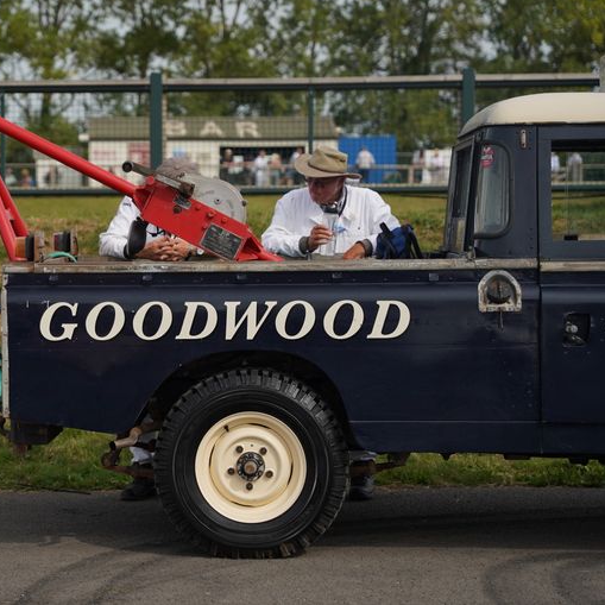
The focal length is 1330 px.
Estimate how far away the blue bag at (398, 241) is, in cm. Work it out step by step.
Edge pixels: (374, 254), (422, 254)
Physical size: about 27.8 cm
Apparent size = 422 - 374 = 48 px
Distance from the camera = focal length * physical size / apparent size = 1330 * 27.8 / 48 = 770.3 cm
